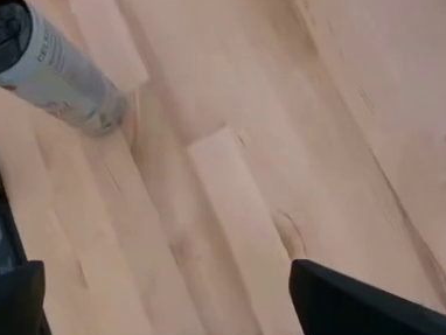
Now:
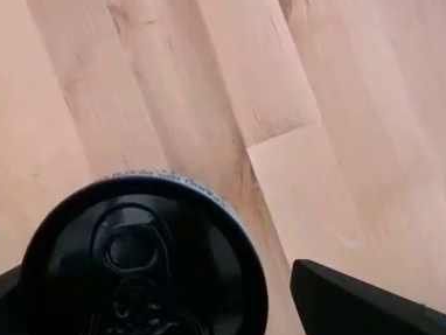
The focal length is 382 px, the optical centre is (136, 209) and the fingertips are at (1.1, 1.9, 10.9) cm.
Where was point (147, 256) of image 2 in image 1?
out of view
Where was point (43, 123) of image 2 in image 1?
[129, 322]
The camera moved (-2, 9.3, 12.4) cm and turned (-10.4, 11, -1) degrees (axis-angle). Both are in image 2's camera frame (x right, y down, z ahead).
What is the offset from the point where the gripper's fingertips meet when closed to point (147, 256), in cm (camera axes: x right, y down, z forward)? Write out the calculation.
Match in image 1: out of view, so can't triangulate
Estimated depth ≈ 9.1 cm
Right of the camera = (x - centre x) · depth / focal length = (147 - 136) · 9.1 / 382 = 0.3 cm
Down from the camera = (y - centre y) · depth / focal length = (256 - 209) · 9.1 / 382 = 1.1 cm
Offset = (right, down, depth) - fingertips = (0.3, 1.1, 9.1) - (1.1, 1.9, 10.9) = (-0.8, -0.8, -1.8) cm
Between the fingers? maybe
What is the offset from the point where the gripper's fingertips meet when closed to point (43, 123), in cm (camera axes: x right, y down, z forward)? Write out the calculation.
Match in image 1: (129, 322)
Lens distortion: small
Corrected for the turn = (129, 322) rotated by (10.4, -11, 1) degrees = (55, 250)
Disparity in y = 250 - 123 = 127 px
Pixels from centre = 250 - 209 = 41 px
Depth = (focal length · move down - pixels from centre · move ahead) / disparity = (382 · 9.3 - 41 · 12.4) / 127 = (3552.6 - 508.4) / 127 = 3044.2 / 127 = 24.0 cm
Right of the camera = (x - centre x) · depth / focal length = (43 - 136) · 24.0 / 382 = -5.8 cm
Down from the camera = (y - centre y) · depth / focal length = (123 - 209) · 24.0 / 382 = -5.4 cm
Offset = (right, down, depth) - fingertips = (-5.8, -5.4, 24.0) - (1.1, 1.9, 10.9) = (-6.9, -7.3, 13.1) cm
Between the fingers? no
